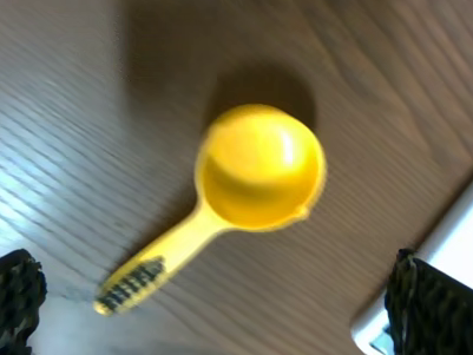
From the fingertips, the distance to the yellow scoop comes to 13 centimetres.
